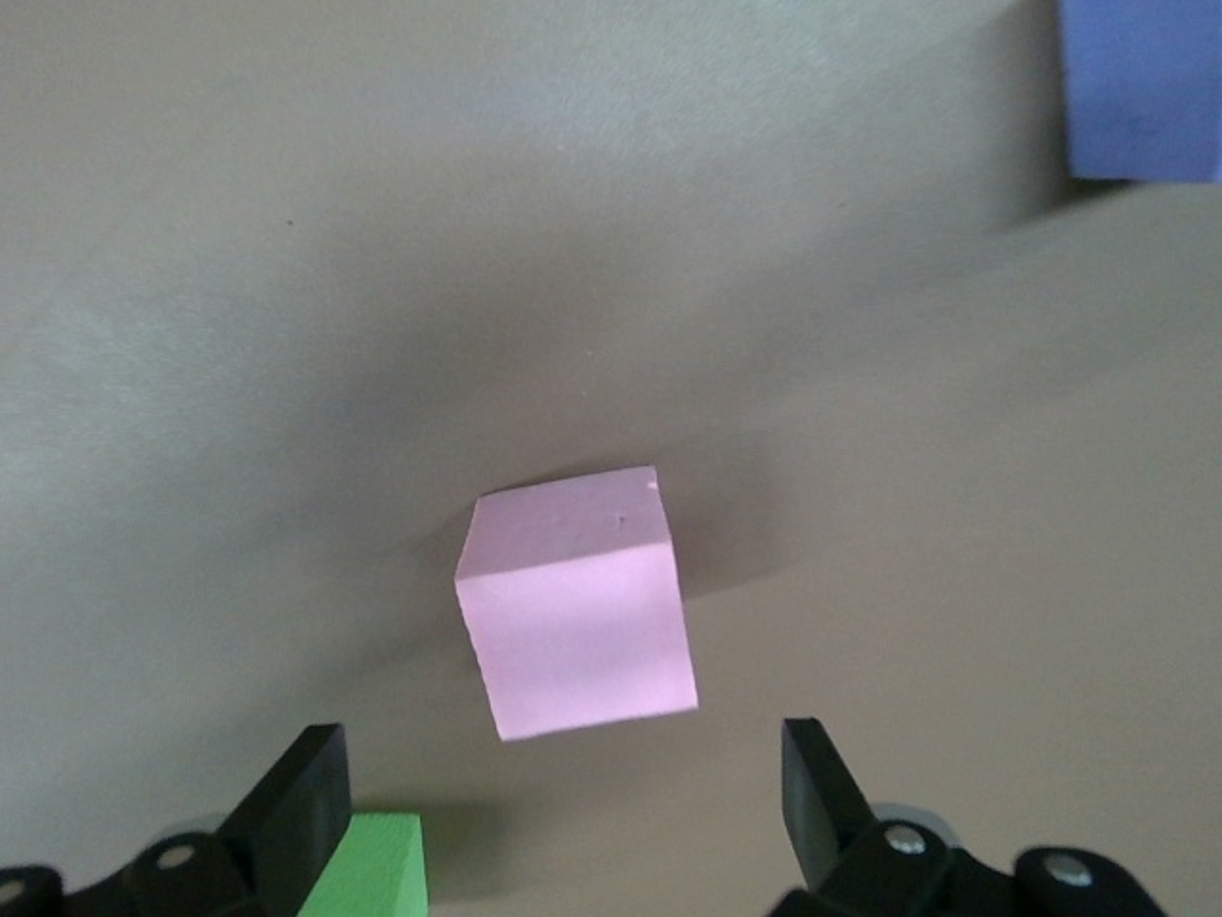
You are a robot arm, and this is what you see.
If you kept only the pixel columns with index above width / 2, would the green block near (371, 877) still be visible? no
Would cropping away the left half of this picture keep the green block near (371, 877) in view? no
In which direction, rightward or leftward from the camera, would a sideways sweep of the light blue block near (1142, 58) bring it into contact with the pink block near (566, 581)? leftward
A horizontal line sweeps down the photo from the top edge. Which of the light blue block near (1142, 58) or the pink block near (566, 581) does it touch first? the light blue block
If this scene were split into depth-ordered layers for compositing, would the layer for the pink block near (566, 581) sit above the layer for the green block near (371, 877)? yes
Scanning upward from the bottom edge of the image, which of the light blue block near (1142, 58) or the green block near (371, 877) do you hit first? the green block
